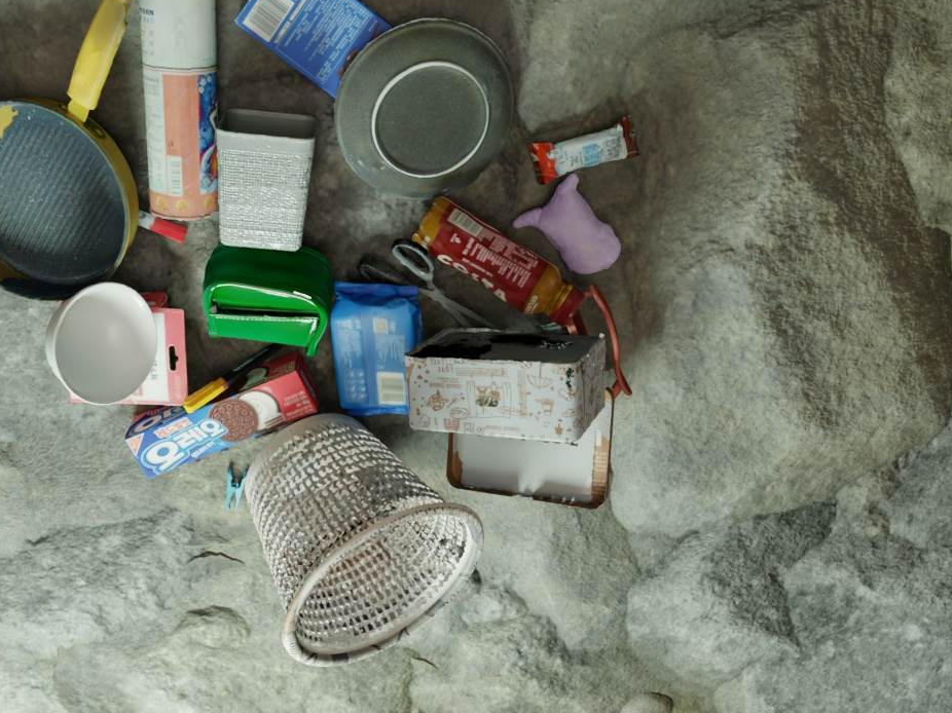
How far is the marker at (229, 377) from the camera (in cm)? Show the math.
Opposite edges: (184, 409), (282, 347)
Physical size across the view ≈ 12.3 cm
Apparent size = √((282 − 184)² + (409 − 347)²) = 116 px
Focal length ≈ 940 px
Distance from the camera = focal length × physical size ÷ apparent size = 940 × 12.3 ÷ 116 = 99.7 cm
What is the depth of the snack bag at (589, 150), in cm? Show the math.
Opposite edges: (533, 165), (634, 136)
Physical size across the view ≈ 10.4 cm
Apparent size = √((634 − 533)² + (165 − 136)²) = 105 px
Distance from the camera = focal length × physical size ÷ apparent size = 940 × 10.4 ÷ 105 = 93.1 cm
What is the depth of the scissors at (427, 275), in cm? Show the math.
Opposite edges: (361, 259), (495, 327)
Physical size across the view ≈ 15.5 cm
Apparent size = √((495 − 361)² + (327 − 259)²) = 150 px
Distance from the camera = focal length × physical size ÷ apparent size = 940 × 15.5 ÷ 150 = 97.1 cm
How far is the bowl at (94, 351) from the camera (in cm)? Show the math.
Opposite edges: (103, 282), (103, 405)
Physical size across the view ≈ 12.0 cm
Apparent size = 405 − 282 = 123 px
Distance from the camera = focal length × physical size ÷ apparent size = 940 × 12.0 ÷ 123 = 91.7 cm
